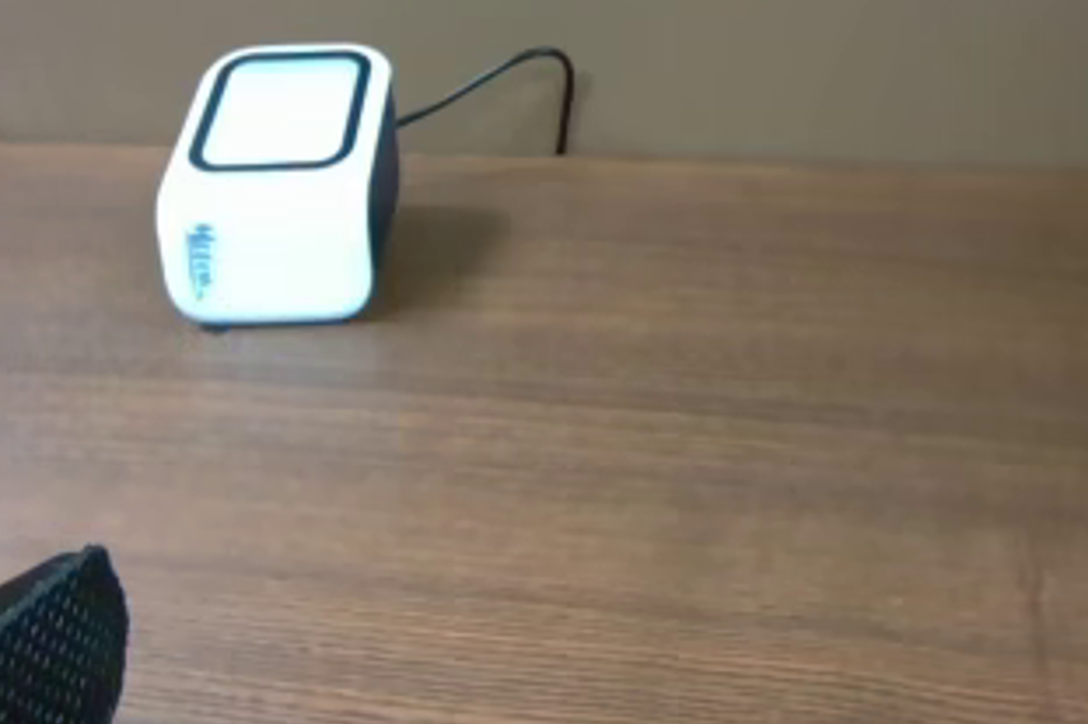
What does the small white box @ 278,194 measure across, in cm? 9.6 centimetres
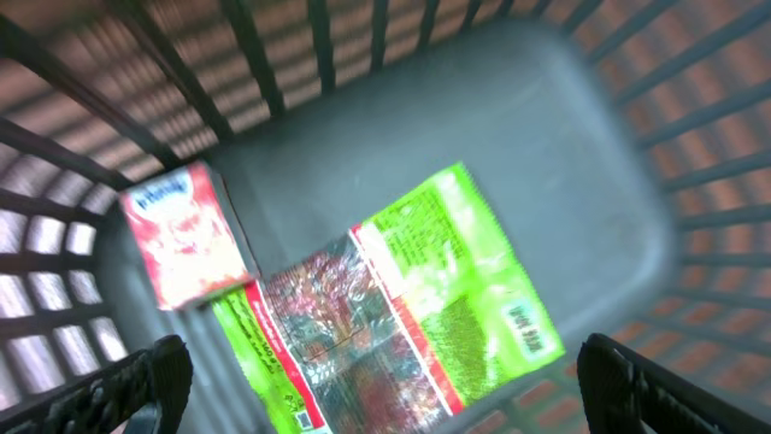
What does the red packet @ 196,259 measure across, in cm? 5.4 centimetres
